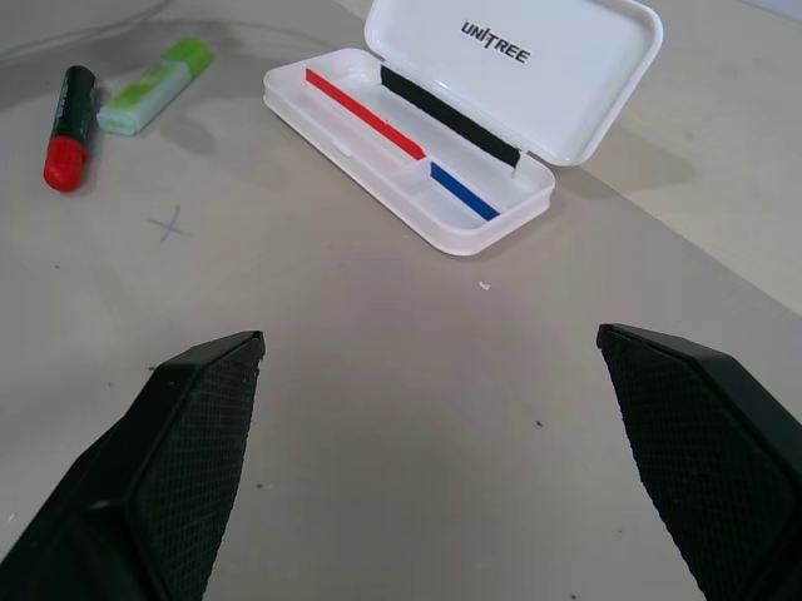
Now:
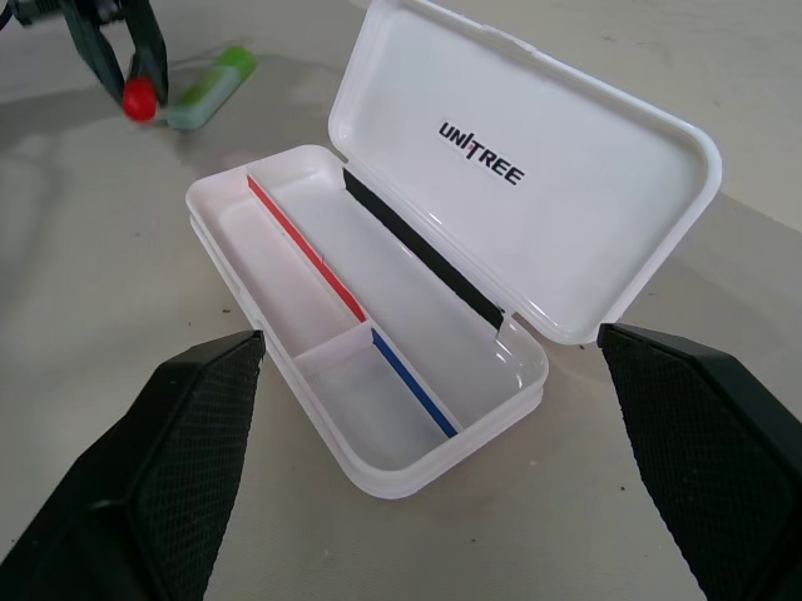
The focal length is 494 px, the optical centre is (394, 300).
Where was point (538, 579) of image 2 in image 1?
[440, 571]
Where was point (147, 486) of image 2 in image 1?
on the gripper
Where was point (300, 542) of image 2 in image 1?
hidden
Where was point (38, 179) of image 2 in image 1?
out of view
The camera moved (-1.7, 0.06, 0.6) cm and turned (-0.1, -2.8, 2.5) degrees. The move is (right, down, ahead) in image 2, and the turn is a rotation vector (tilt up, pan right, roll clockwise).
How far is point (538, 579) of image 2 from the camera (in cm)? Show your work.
In image 1: (440, 571)
Lens distortion: small
Without the rotation = (440, 571) rotated by (0.1, 2.8, -2.5) degrees = (476, 569)
Shift in x = 476 - 538 = -62 px
Pixels from centre = 476 - 394 = 82 px
Depth = (focal length · move right - pixels from centre · move ahead) / shift = (494 · (-1.7) - 82 · 0.6) / (-62) = (-839.8 - 49.2) / (-62) = -889 / (-62) = 14.3 cm
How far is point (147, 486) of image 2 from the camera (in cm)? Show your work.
In image 1: it moves with the camera, so can't triangulate
Depth ≈ 5.8 cm
